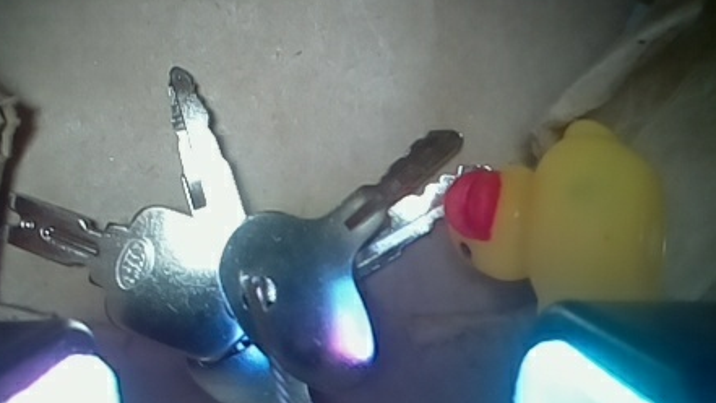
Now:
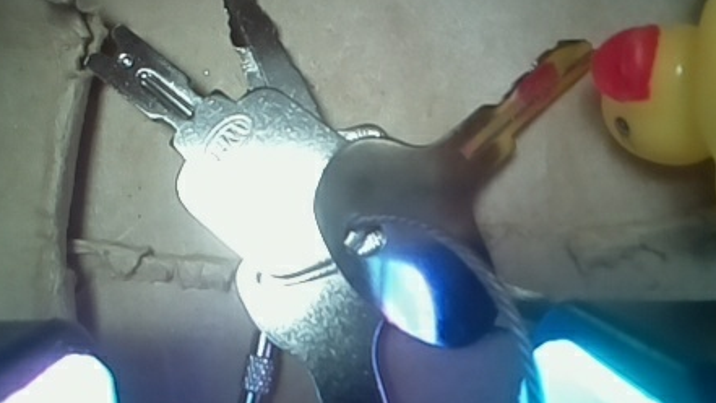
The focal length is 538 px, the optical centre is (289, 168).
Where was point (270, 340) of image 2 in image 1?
moved
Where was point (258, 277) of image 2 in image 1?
moved
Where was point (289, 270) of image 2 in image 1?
moved
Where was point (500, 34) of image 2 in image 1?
[366, 150]
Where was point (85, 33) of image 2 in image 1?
out of view
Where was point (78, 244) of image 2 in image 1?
out of view
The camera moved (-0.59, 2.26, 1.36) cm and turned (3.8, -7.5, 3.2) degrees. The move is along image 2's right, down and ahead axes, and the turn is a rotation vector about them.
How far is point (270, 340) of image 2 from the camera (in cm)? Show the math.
Match in image 1: it moved, so can't triangulate
Estimated depth ≈ 8.2 cm
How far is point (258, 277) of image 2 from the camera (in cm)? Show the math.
Match in image 1: it moved, so can't triangulate
Estimated depth ≈ 8.3 cm
